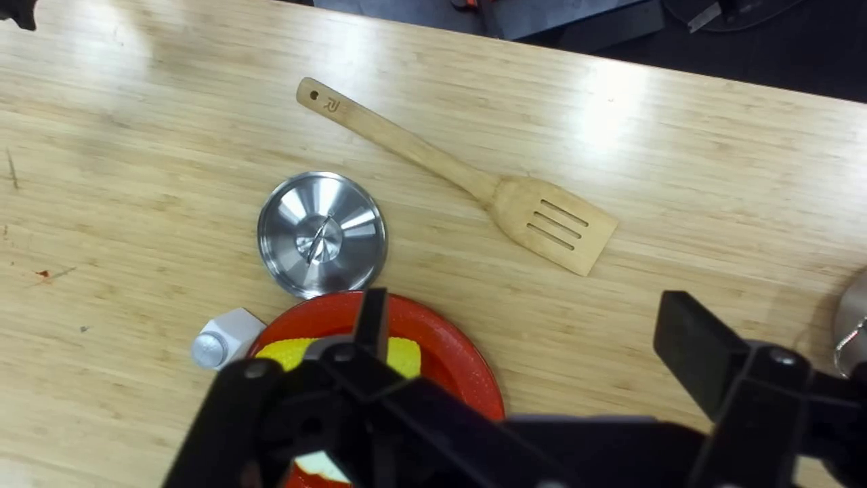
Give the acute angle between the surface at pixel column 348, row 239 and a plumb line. 88°.
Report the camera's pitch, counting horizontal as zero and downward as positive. 80°.
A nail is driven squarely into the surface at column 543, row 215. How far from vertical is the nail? 4°.
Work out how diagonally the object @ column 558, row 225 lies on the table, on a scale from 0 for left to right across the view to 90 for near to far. 28°.
